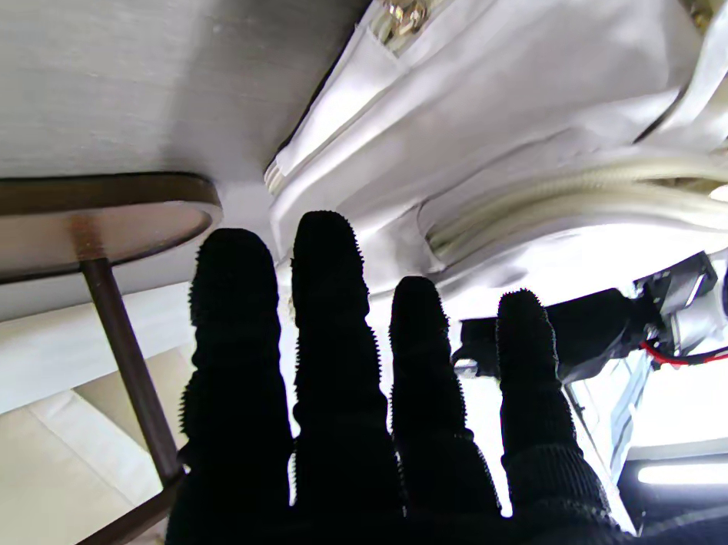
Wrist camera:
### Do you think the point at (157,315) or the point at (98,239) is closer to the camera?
The point at (98,239).

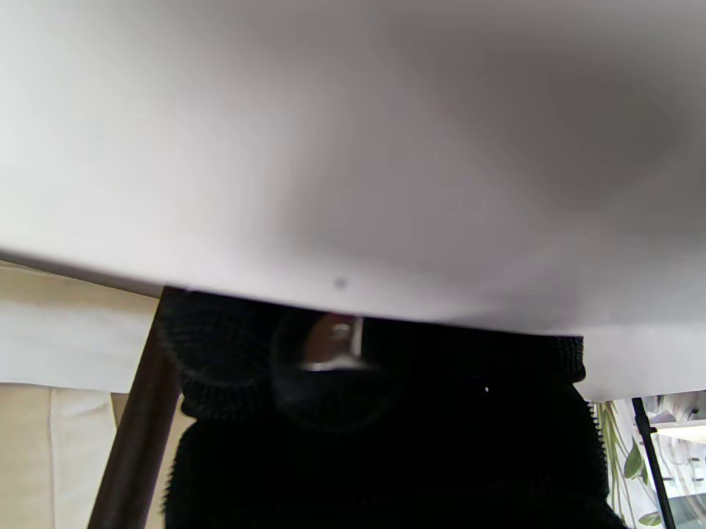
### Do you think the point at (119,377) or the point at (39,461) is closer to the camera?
The point at (39,461).

